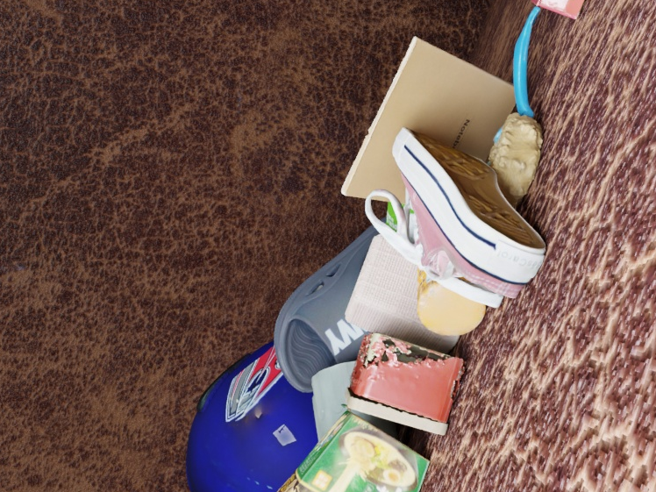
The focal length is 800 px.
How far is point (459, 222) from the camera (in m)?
0.581
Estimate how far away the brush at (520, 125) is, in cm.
76.2
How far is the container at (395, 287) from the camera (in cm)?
81.8
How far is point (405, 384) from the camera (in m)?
0.686
